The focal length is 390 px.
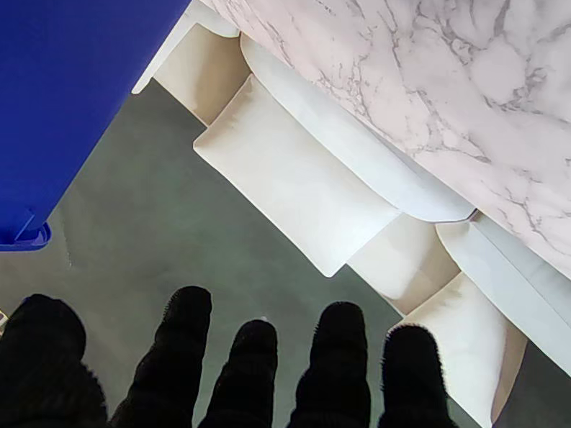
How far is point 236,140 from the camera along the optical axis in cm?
62.5

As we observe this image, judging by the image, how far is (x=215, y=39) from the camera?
2.095 feet

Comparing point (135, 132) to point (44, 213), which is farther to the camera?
point (135, 132)

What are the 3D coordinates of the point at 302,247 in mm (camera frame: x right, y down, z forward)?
(23, 53, 626)

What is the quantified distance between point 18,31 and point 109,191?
53.5 centimetres

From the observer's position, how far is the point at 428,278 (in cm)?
62.8

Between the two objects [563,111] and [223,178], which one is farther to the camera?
[223,178]

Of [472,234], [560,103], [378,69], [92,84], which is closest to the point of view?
[92,84]

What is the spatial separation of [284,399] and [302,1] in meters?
0.524

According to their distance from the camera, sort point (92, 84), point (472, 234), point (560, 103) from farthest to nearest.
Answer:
point (472, 234)
point (560, 103)
point (92, 84)

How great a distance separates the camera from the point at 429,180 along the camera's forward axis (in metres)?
0.602

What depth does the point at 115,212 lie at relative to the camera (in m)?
0.623

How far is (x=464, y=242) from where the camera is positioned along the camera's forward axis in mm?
621

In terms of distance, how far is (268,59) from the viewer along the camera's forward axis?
1.985ft

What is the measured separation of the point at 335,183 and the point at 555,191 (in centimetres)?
34.3

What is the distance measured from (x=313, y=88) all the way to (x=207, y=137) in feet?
0.569

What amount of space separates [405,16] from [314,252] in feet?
1.333

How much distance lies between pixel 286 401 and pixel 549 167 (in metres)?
0.469

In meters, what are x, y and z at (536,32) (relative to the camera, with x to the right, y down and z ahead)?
(0.113, -0.083, 0.210)

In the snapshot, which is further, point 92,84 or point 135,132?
point 135,132

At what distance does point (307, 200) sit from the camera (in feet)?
2.061

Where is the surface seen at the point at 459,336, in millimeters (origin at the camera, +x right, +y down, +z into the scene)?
(252, 182, 617)

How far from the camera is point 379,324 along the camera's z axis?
626 mm
